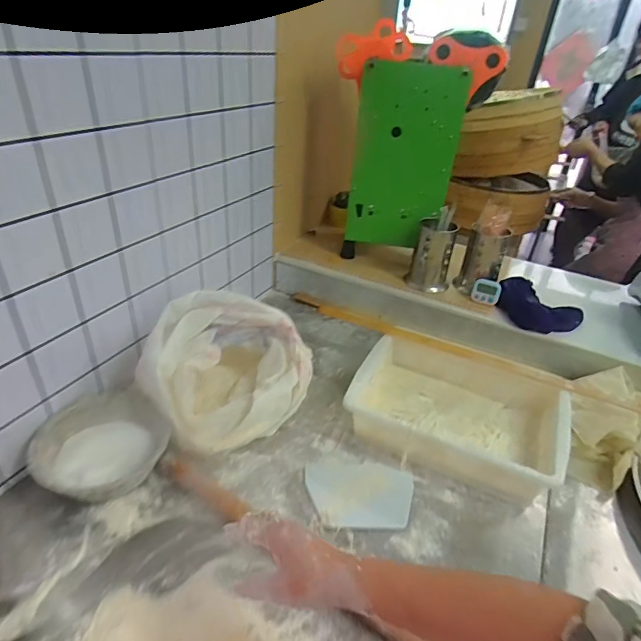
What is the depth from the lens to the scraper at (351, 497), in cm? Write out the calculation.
Edge pixels: (306, 488), (413, 491)
Real size parallel to the image plane ≈ 18.5 cm
Size in pixels = √((413 − 306)² + (491 − 488)²) = 107 px
Focal length ≈ 440 px
Depth = focal length × real size / size in pixels = 440 × 18.5 / 107 = 76.1 cm
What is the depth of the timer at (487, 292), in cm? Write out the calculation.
Edge pixels: (472, 289), (499, 296)
Real size parallel to the image plane ≈ 7.2 cm
Size in pixels = √((499 − 472)² + (296 − 289)²) = 28 px
Depth = focal length × real size / size in pixels = 440 × 7.2 / 28 = 113.1 cm
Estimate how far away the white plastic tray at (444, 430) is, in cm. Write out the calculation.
Edge pixels: (350, 381), (570, 454)
Real size parallel to the image plane ≈ 45.3 cm
Size in pixels = √((570 − 350)² + (454 − 381)²) = 232 px
Depth = focal length × real size / size in pixels = 440 × 45.3 / 232 = 85.9 cm
